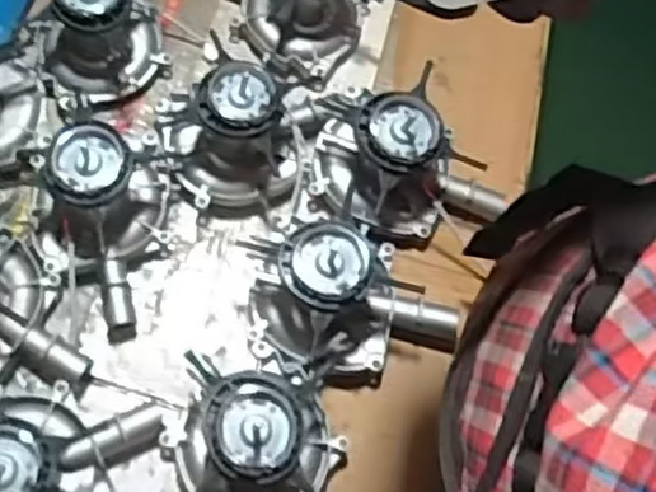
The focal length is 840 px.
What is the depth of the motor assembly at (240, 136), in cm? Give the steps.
Edge pixels: (228, 56), (228, 217)
Physical span ≈ 12.9 cm
Apparent span = 217 - 56 = 161 px
Depth = focal length × physical span / apparent span = 840 × 12.9 / 161 = 67.3 cm
